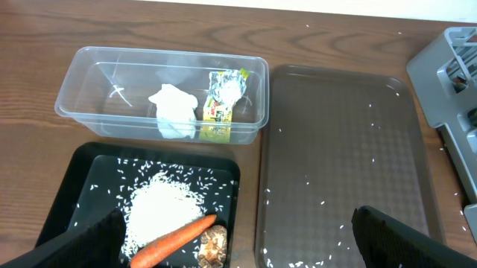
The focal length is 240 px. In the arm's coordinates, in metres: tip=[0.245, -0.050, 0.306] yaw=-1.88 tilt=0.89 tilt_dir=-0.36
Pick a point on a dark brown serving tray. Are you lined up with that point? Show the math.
Dark brown serving tray: at (345, 163)
Going straight down, the gripper lands at: (225, 238)
Offset right in the image ≈ 0.212 m
Offset up in the image ≈ 0.128 m
Image right, in the arm's axes = (cos(yaw), sin(yaw)) = (cos(-1.88), sin(-1.88)) = (-0.304, -0.953)
Image up, in the arm's axes = (-sin(yaw), cos(yaw)) = (0.953, -0.304)
Move = offset right · image right + offset up · image up = 0.212 · (-0.304, -0.953) + 0.128 · (0.953, -0.304) = (0.058, -0.241) m
Goal = tip + move = (0.245, -0.050) + (0.058, -0.241) = (0.303, -0.291) m
Length of the move = √(0.058² + (-0.241)²) = 0.248 m
Lined up (within 0.02 m)? 0.248 ≥ 0.02, so no
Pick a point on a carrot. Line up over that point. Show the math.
Carrot: at (162, 246)
Going straight down, the gripper lands at: (225, 238)
Offset right in the image ≈ -0.091 m
Offset up in the image ≈ -0.011 m
Image right, in the arm's axes = (cos(yaw), sin(yaw)) = (cos(-1.88), sin(-1.88)) = (-0.304, -0.953)
Image up, in the arm's axes = (-sin(yaw), cos(yaw)) = (0.953, -0.304)
Move = offset right · image right + offset up · image up = -0.091 · (-0.304, -0.953) + (-0.011) · (0.953, -0.304) = (0.017, 0.090) m
Goal = tip + move = (0.245, -0.050) + (0.017, 0.090) = (0.262, 0.040) m
Length of the move = √(0.017² + 0.090²) = 0.092 m
Lined up before the move (within 0.02 m)? 0.092 ≥ 0.02, so no
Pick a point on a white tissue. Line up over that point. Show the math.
White tissue: at (176, 103)
Going straight down, the gripper lands at: (225, 238)
Offset right in the image ≈ -0.099 m
Offset up in the image ≈ 0.231 m
Image right, in the arm's axes = (cos(yaw), sin(yaw)) = (cos(-1.88), sin(-1.88)) = (-0.304, -0.953)
Image up, in the arm's axes = (-sin(yaw), cos(yaw)) = (0.953, -0.304)
Move = offset right · image right + offset up · image up = -0.099 · (-0.304, -0.953) + 0.231 · (0.953, -0.304) = (0.250, 0.024) m
Goal = tip + move = (0.245, -0.050) + (0.250, 0.024) = (0.495, -0.026) m
Length of the move = √(0.250² + 0.024²) = 0.251 m
Lined up before the move (within 0.02 m)? 0.251 ≥ 0.02, so no
